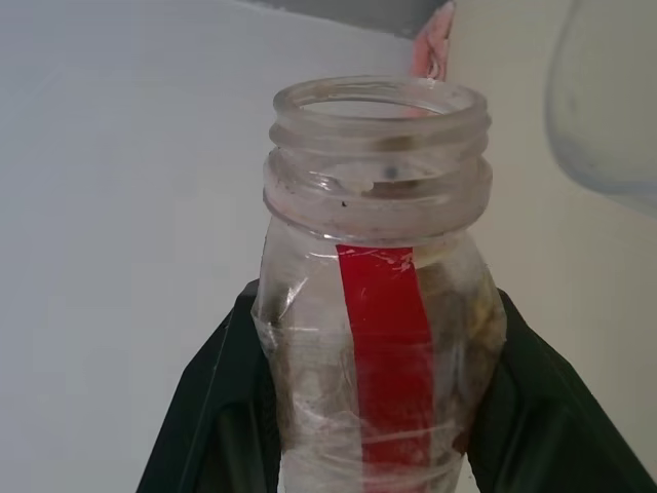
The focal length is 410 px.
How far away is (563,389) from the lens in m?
0.061

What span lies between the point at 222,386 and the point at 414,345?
2.9 cm

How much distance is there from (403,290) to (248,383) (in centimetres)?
2.8

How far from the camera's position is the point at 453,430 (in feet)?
0.222

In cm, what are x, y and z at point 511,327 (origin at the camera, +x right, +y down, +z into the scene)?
(3.2, 1.4, 7.0)

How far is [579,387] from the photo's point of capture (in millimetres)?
63

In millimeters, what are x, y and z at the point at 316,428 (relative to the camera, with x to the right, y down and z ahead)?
(-2, 30, 66)

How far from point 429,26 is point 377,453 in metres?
0.811

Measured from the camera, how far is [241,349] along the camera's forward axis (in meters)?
0.066

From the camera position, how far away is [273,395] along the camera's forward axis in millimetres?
67

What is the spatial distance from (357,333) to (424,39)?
811 millimetres

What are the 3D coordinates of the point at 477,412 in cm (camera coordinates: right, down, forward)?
(2.6, 2.8, 6.9)

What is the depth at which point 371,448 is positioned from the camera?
0.216ft

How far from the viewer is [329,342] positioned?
6.1 cm

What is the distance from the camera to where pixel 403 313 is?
6.1 cm

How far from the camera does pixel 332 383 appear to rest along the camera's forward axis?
0.062 m
